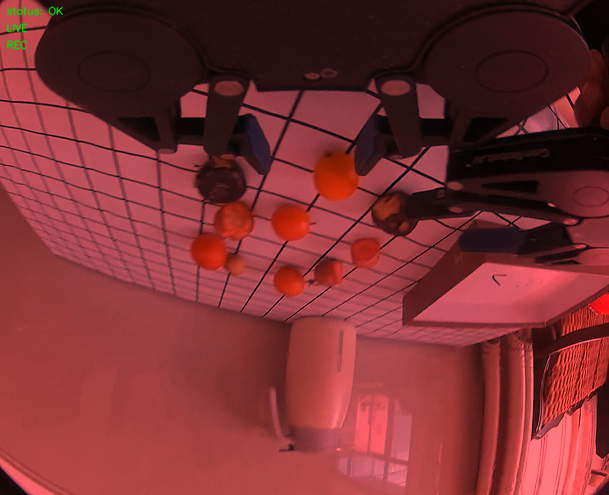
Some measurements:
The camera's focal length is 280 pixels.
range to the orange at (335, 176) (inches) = 7.3
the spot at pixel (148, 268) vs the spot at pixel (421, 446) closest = spot at pixel (148, 268)
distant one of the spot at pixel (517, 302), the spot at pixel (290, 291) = spot at pixel (517, 302)
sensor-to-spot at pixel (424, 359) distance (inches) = 27.4
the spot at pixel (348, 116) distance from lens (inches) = 6.7
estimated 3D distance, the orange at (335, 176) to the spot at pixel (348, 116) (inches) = 1.6
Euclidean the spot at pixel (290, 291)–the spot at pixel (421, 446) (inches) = 25.0
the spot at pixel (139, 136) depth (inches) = 2.9
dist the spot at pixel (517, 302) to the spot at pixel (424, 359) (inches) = 14.6
